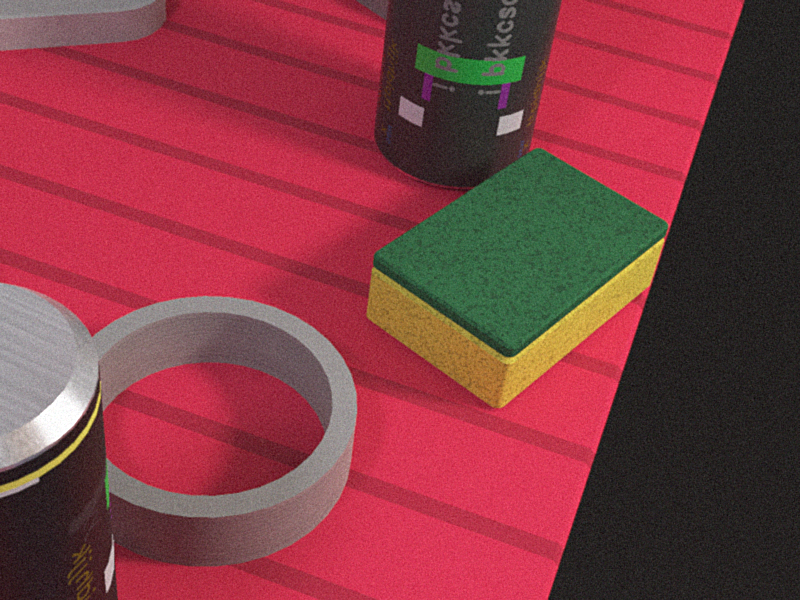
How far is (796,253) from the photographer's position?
191.3 centimetres

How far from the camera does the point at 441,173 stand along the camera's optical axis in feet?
1.68

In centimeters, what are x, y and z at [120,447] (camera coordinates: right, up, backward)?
(-8.9, -4.7, -40.9)

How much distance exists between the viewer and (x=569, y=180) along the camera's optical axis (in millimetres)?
483

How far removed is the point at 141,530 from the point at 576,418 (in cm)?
15.3

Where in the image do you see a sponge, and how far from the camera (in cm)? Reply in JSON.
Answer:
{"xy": [514, 274], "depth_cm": 44.1}

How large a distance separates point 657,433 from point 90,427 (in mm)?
1425

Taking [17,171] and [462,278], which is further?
[17,171]

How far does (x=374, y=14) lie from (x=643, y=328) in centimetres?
120.6

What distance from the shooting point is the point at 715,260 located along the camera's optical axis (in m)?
1.88

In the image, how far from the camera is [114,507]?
14.57 inches

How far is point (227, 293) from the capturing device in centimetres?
46.5

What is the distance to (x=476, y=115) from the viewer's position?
493mm

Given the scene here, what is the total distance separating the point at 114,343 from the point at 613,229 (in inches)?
7.16

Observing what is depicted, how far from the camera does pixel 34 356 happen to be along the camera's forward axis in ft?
0.83

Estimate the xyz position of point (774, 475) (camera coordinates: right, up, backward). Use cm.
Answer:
(46.4, -21.8, -158.9)

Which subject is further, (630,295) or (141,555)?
(630,295)

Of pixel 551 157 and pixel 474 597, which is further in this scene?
pixel 551 157
